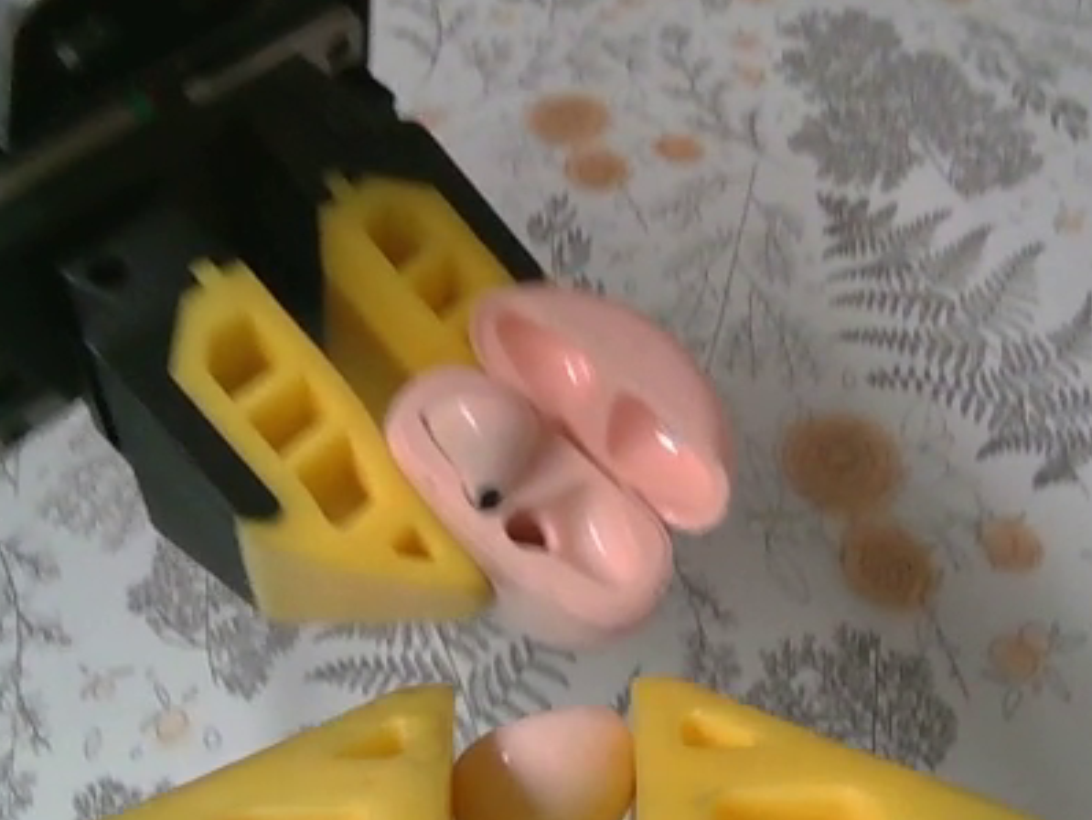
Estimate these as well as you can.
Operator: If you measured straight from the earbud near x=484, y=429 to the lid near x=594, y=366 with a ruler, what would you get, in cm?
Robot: 2.0 centimeters
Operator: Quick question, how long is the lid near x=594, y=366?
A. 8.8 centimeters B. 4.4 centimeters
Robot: B. 4.4 centimeters
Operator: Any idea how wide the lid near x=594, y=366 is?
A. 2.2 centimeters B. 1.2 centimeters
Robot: A. 2.2 centimeters
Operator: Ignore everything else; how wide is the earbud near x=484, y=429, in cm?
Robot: 1.4 centimeters
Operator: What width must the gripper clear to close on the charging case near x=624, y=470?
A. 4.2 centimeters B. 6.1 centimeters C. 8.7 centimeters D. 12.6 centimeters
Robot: A. 4.2 centimeters
